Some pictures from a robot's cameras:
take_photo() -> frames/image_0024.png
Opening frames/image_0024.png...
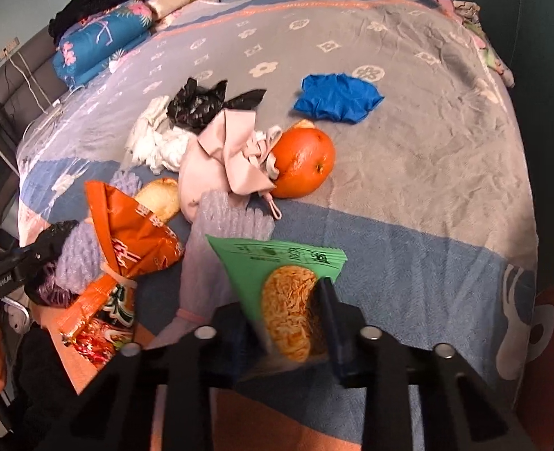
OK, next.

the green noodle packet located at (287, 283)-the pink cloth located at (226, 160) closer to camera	the green noodle packet
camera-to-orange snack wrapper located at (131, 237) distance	5.4 in
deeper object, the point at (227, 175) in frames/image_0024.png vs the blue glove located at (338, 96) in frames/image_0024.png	the blue glove located at (338, 96) in frames/image_0024.png
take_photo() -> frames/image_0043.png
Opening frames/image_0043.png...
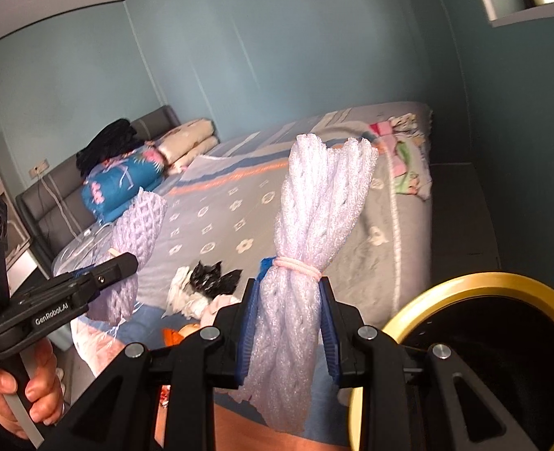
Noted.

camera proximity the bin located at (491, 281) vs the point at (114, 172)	the bin located at (491, 281)
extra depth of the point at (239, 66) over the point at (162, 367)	64.7 in
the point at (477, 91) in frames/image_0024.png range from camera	7.6 in
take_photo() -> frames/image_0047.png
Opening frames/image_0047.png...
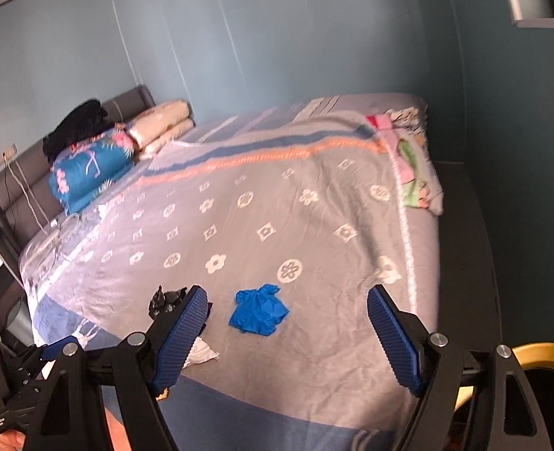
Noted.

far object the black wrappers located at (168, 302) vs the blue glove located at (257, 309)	the black wrappers
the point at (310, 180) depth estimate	22.6 in
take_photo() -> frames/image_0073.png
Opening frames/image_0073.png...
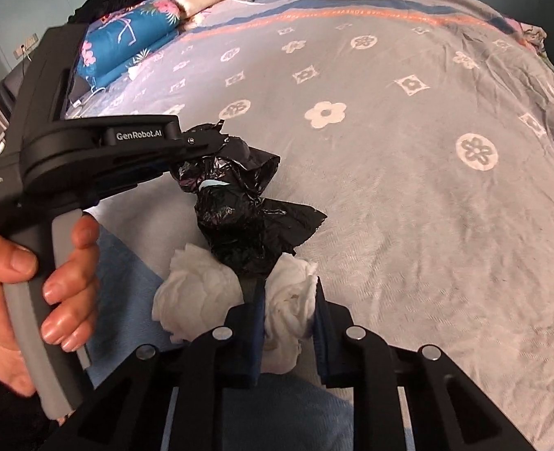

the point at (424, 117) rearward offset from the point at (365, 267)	2.0 in
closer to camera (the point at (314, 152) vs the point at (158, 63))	the point at (314, 152)
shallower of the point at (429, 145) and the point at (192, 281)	the point at (192, 281)
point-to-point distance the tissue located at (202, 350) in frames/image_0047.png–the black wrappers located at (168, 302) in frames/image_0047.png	4.7 in
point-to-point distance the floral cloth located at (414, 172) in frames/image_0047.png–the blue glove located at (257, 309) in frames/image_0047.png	17.5 in
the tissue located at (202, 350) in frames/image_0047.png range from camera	12.2 in
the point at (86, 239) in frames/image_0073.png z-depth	4.3 in
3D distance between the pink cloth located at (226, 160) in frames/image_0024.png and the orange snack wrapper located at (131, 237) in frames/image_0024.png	3.0 in
